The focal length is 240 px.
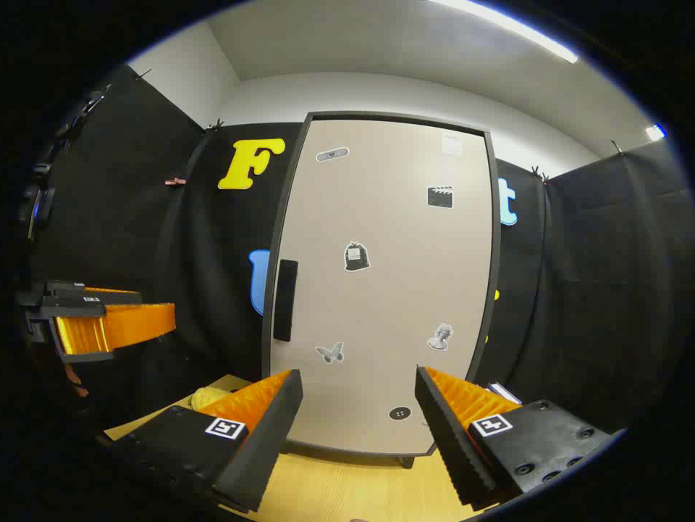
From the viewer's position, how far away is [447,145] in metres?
0.35

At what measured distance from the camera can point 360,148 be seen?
36.5 cm

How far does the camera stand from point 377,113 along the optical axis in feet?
1.19

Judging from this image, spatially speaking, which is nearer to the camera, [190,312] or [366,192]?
[366,192]

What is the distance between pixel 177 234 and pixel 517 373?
1.67m

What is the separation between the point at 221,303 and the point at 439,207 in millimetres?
875

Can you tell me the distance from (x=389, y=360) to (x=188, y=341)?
0.96 metres

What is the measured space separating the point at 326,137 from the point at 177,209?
88.5cm

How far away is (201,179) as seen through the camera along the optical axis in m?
0.86

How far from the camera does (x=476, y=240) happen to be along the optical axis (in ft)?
1.08

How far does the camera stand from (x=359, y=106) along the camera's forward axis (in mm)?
920

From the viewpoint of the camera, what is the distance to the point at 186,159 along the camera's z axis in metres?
0.83

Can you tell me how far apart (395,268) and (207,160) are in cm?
106.7

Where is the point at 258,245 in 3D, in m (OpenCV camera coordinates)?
(-0.342, -0.068, 0.838)

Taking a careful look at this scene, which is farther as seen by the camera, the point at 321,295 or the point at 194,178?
the point at 194,178

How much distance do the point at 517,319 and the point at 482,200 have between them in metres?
0.76

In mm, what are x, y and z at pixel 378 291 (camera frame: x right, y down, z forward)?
(47, 51, 343)

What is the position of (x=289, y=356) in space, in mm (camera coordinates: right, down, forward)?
(-100, 180, 351)

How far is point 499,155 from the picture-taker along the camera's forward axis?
3.038 ft

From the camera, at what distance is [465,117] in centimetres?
96.7

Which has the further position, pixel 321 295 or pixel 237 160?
pixel 237 160
